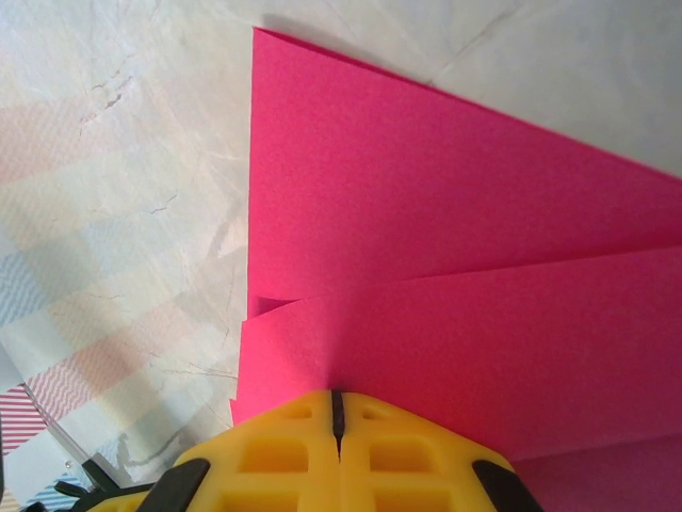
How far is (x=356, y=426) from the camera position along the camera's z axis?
0.242 ft

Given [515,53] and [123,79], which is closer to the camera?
[515,53]

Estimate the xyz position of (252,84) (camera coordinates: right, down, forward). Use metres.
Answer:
(-0.014, -0.028, 0.068)

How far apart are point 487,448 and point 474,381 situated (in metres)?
0.011

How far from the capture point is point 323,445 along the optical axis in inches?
2.66

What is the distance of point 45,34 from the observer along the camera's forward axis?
10.4 centimetres

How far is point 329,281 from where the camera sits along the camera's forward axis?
0.248ft

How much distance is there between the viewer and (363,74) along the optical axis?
54 millimetres

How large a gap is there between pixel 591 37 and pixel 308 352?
0.070 meters

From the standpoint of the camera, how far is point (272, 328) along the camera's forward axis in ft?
0.303

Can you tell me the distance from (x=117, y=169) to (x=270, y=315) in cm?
6.1

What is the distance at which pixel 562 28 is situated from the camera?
4.0 centimetres

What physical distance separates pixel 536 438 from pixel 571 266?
2.9 cm

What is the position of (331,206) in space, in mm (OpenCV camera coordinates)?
(-1, -8, 68)

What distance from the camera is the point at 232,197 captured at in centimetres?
8.6

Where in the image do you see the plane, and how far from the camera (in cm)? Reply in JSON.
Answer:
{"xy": [448, 268], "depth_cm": 6.0}

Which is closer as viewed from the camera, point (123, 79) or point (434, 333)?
point (434, 333)

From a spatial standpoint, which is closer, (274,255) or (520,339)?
(520,339)
